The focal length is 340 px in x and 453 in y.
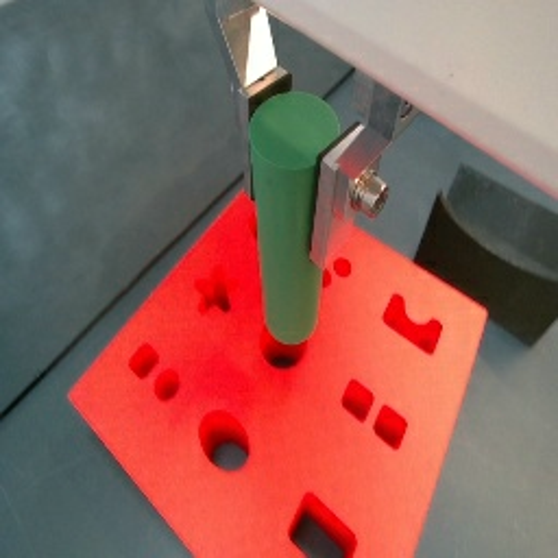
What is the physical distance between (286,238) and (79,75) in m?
0.293

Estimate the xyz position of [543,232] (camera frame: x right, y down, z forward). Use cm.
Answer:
(27.4, -3.7, 34.2)

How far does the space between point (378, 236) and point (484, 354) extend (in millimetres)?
134

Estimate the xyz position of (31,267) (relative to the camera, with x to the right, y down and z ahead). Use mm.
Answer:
(-211, -9, 296)

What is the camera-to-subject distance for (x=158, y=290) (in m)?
0.283

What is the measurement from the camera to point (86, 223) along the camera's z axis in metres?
0.321

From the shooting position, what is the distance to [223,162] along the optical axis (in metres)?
0.402

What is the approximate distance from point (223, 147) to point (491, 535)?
0.370 metres

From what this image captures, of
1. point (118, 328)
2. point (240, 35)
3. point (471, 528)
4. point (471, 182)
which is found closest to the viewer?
point (240, 35)

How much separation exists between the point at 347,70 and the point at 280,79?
0.443 m

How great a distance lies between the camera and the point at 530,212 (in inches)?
13.62

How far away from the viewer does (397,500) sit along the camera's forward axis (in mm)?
207

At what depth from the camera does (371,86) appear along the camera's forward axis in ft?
0.333

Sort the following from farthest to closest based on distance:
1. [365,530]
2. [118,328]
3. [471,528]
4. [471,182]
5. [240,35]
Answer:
[471,182] → [118,328] → [471,528] → [365,530] → [240,35]

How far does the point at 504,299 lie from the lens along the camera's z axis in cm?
30.4

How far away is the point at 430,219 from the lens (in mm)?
315

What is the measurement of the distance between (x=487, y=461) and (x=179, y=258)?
12.24 inches

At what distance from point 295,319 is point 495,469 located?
0.674 ft

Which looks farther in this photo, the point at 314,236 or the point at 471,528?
the point at 471,528

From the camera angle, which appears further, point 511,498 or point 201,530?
point 511,498

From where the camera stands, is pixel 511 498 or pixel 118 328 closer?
pixel 511 498

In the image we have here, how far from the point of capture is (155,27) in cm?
35.8

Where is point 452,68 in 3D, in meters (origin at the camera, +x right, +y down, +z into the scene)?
(0.033, -0.029, 0.061)
